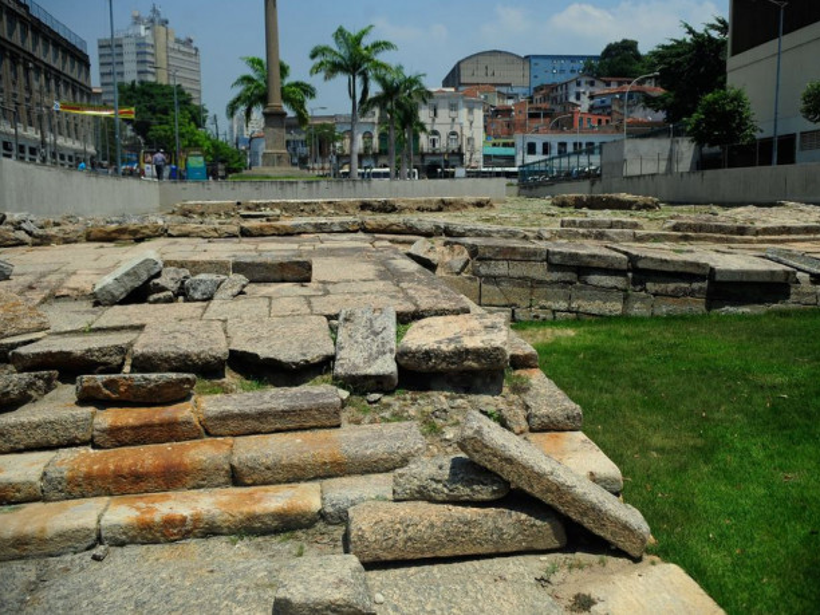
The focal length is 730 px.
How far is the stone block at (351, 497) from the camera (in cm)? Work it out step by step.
Edges: (321, 503), (392, 494)
Physical size ≈ 32.2 cm
Size in pixels = sqrt((392 - 321)^2 + (503 - 494)^2) = 72 px
Depth = focal length * physical size / size in pixels = 730 * 32.2 / 72 = 326.5 cm
